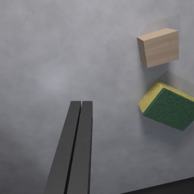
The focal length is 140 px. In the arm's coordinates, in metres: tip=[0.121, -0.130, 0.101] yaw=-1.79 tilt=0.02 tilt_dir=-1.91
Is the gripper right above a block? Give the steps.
Block: pixel (158, 47)
Where the gripper would land: (89, 53)
Error right in the picture ≈ 0.098 m
Error up in the picture ≈ 0.019 m
Picture right, in the arm's axes = (cos(yaw), sin(yaw)) = (cos(-1.79), sin(-1.79)) = (-0.217, -0.976)
Picture up, in the arm's axes = (-sin(yaw), cos(yaw)) = (0.976, -0.217)
Move = error right · picture right + error up · picture up = 0.098 · (-0.217, -0.976) + 0.019 · (0.976, -0.217) = (-0.003, -0.100) m
Target = tip + move = (0.121, -0.130) + (-0.003, -0.100) = (0.118, -0.230) m
Distance to move = √((-0.003)² + (-0.100)²) = 0.100 m
Lined up (within 0.02 m)? 0.100 ≥ 0.02, so no
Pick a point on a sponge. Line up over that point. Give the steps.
Sponge: pixel (170, 106)
Where the gripper would land: (89, 53)
Error right in the picture ≈ 0.140 m
Error up in the picture ≈ -0.084 m
Picture right, in the arm's axes = (cos(yaw), sin(yaw)) = (cos(-1.79), sin(-1.79)) = (-0.217, -0.976)
Picture up, in the arm's axes = (-sin(yaw), cos(yaw)) = (0.976, -0.217)
Move = error right · picture right + error up · picture up = 0.140 · (-0.217, -0.976) + (-0.084) · (0.976, -0.217) = (-0.112, -0.118) m
Target = tip + move = (0.121, -0.130) + (-0.112, -0.118) = (0.009, -0.248) m
Distance to move = √((-0.112)² + (-0.118)²) = 0.163 m
Lined up before moving (within 0.02 m)? 0.163 ≥ 0.02, so no
